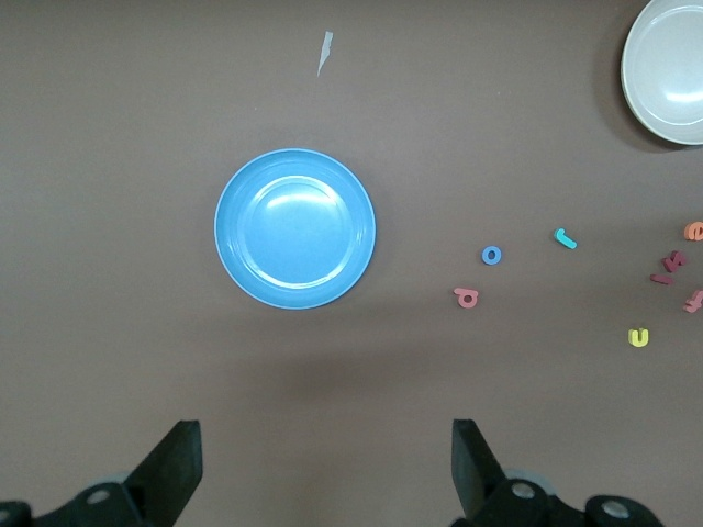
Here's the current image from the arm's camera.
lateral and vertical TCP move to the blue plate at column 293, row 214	left: 68 millimeters, up: 97 millimeters
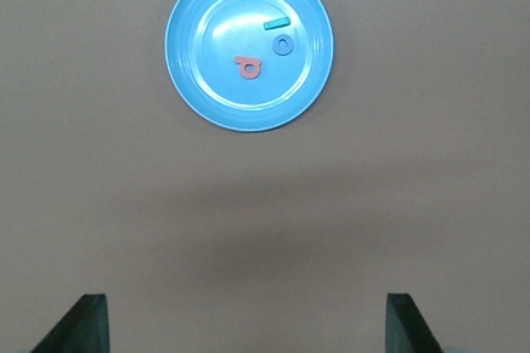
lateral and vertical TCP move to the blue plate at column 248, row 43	left: 27 millimeters, up: 127 millimeters
